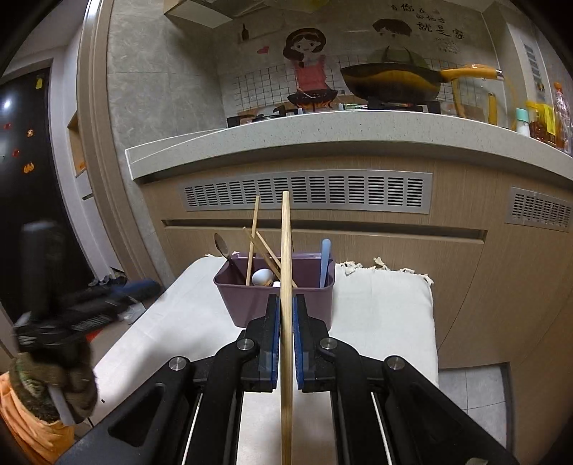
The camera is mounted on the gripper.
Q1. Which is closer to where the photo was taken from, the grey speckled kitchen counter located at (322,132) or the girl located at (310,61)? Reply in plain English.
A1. Out of the grey speckled kitchen counter located at (322,132) and the girl located at (310,61), closest to the camera is the grey speckled kitchen counter.

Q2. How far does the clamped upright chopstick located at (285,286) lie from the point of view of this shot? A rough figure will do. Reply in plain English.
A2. The camera depth at the clamped upright chopstick located at (285,286) is 138 mm.

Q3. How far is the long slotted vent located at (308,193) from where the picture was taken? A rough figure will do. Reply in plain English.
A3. The camera depth at the long slotted vent located at (308,193) is 430 mm.

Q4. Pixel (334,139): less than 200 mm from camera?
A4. No

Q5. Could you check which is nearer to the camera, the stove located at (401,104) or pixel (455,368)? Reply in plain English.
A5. In the comparison between the stove located at (401,104) and pixel (455,368), the closer to the camera is the stove located at (401,104).

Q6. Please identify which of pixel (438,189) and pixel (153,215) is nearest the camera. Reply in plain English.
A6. Checking pixel (438,189) against pixel (153,215), the one with less depth is pixel (438,189).

